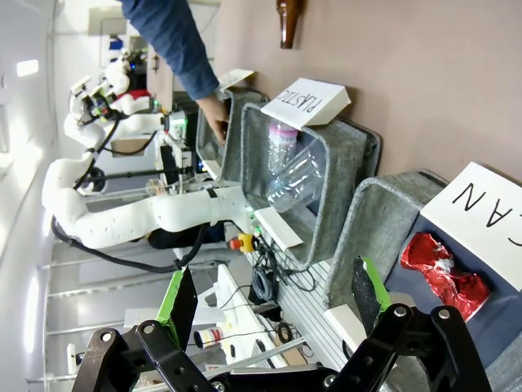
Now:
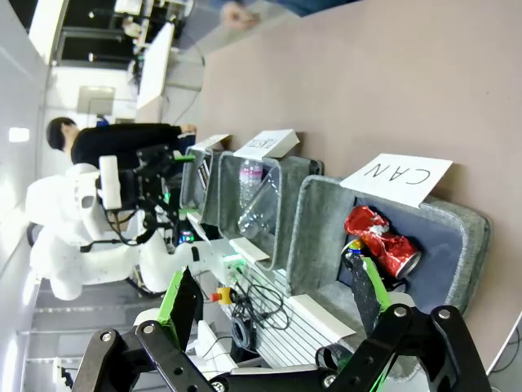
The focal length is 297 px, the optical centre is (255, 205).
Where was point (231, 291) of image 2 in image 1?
[253, 238]
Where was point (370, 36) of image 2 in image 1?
out of view
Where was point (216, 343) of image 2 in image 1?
[237, 292]
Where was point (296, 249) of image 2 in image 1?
[341, 259]
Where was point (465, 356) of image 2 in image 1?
on the gripper
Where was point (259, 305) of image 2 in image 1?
[284, 259]
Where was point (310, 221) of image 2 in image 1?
[363, 229]
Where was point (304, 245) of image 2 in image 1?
[351, 254]
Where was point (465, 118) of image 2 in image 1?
out of view
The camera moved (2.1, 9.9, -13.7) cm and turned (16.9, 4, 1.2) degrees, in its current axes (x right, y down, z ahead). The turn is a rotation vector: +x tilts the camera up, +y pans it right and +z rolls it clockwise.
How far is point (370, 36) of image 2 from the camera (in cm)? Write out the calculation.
In image 1: out of view, so can't triangulate
Estimated depth: about 43.2 cm
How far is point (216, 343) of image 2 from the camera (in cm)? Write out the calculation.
In image 1: (237, 292)
Lens distortion: too large to triangulate
Estimated depth: about 116.2 cm
